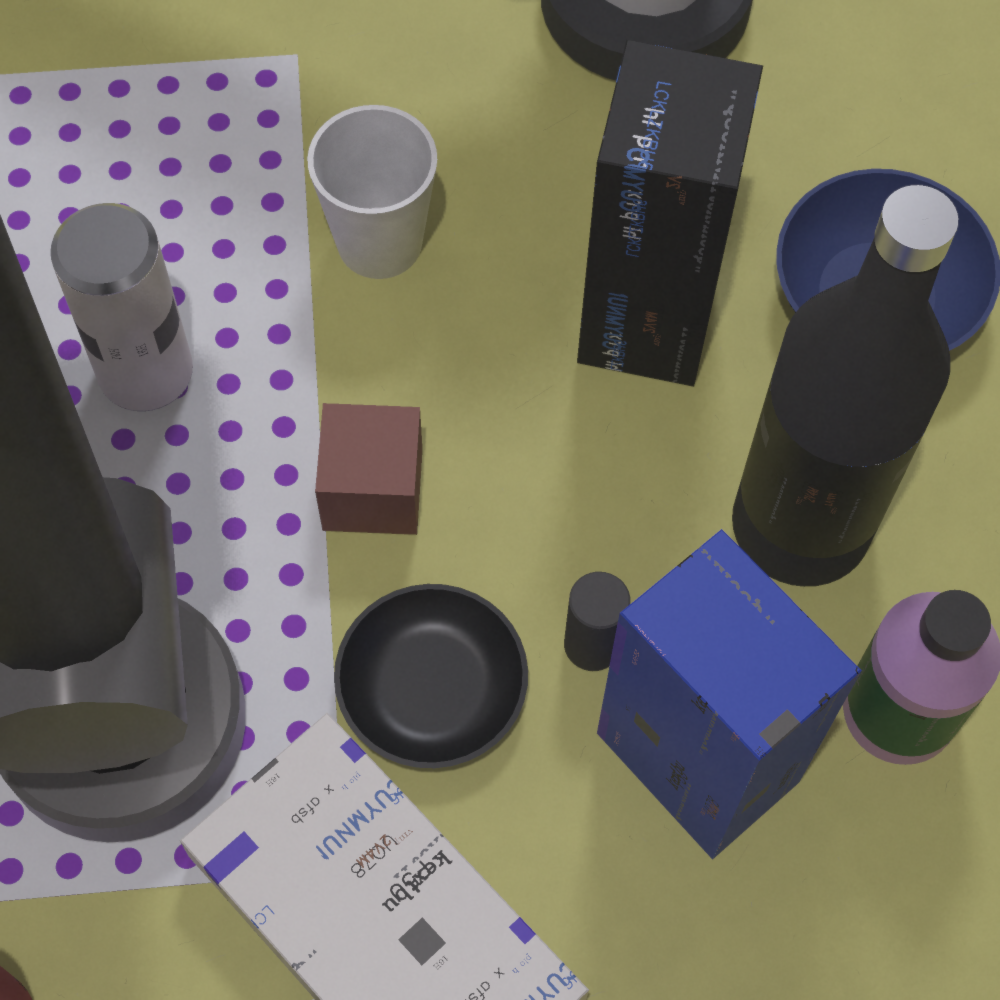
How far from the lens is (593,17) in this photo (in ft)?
3.68

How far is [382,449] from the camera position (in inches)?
38.84

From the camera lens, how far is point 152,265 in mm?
939

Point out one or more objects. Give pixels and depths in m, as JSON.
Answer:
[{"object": "cube", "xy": [369, 468], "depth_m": 0.982}, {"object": "bottle", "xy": [849, 402], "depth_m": 0.835}]

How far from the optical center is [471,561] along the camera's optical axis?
1018 millimetres

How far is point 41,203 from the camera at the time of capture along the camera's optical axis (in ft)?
3.63

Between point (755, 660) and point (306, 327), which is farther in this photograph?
point (306, 327)

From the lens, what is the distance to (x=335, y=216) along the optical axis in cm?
102.6

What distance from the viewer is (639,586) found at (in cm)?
101.3

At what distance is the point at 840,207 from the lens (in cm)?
108.8

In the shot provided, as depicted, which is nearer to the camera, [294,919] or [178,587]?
[294,919]

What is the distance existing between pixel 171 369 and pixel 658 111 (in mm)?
302

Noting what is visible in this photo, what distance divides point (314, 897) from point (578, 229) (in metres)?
0.42

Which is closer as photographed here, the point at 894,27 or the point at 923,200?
the point at 923,200

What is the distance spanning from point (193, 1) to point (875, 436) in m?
0.55

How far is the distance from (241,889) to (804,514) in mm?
326

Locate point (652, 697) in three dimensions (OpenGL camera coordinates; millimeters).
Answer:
(69, -89, -859)

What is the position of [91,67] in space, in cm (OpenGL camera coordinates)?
(-24.6, 26.0, -114.6)
